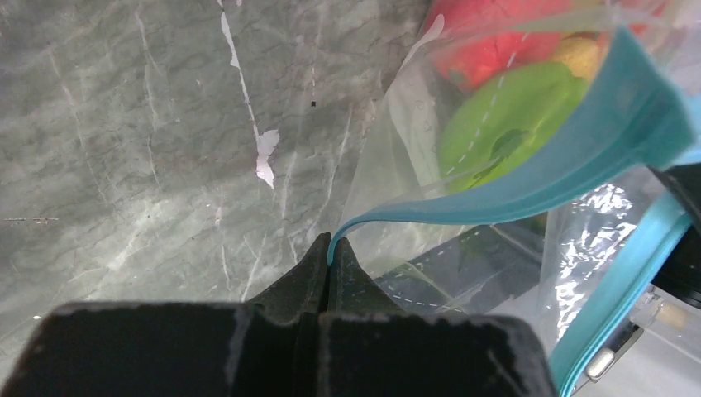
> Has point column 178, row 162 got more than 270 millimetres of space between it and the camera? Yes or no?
no
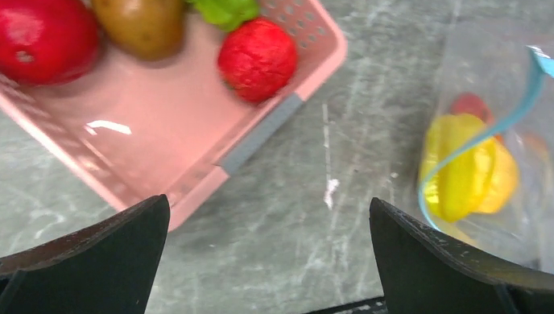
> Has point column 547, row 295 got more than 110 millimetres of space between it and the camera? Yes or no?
no
